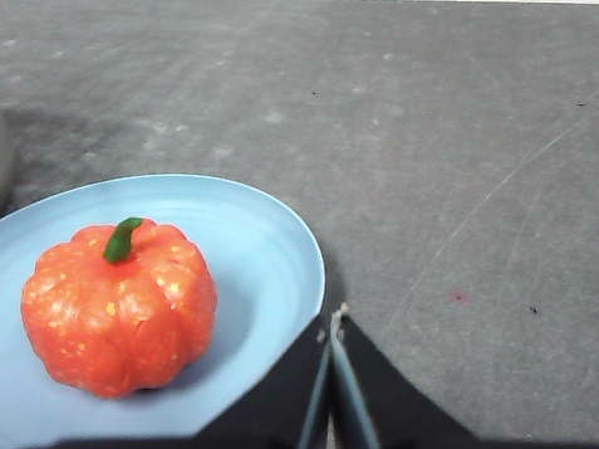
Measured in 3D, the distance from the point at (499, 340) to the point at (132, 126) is 34cm.
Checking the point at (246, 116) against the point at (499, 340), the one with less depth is the point at (499, 340).
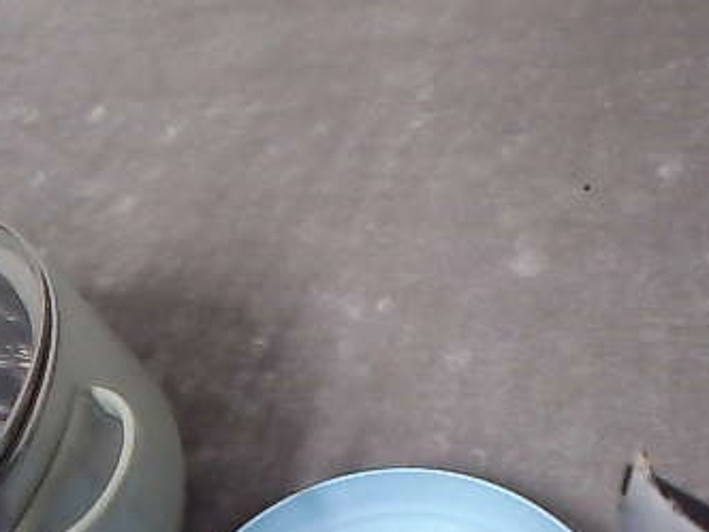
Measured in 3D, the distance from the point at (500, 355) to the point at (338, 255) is 12cm.
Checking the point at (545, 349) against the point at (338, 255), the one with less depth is the point at (545, 349).
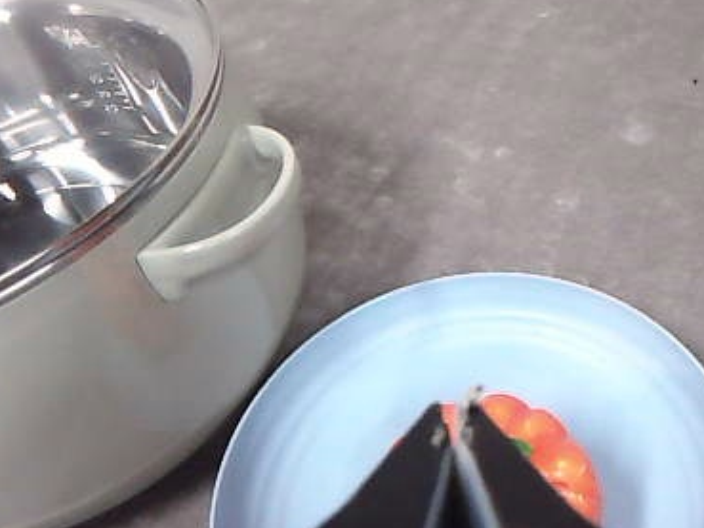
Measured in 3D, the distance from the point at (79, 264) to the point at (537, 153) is 27cm.
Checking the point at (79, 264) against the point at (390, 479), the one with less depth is the point at (390, 479).
